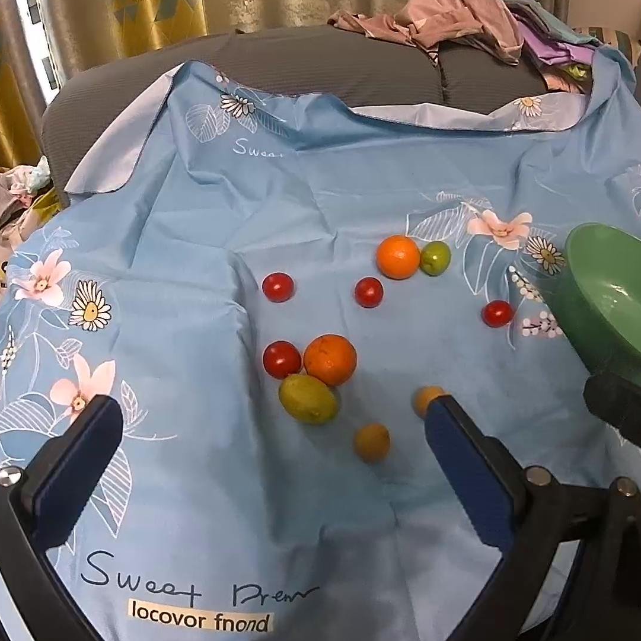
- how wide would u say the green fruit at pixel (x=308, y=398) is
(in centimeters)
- Approx. 4.5 cm
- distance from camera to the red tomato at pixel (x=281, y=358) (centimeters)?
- Approx. 28.9 cm
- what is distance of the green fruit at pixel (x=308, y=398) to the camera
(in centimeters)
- Approx. 25.5 cm
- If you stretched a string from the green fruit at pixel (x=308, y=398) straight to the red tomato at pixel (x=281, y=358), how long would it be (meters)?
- Approx. 0.046 m
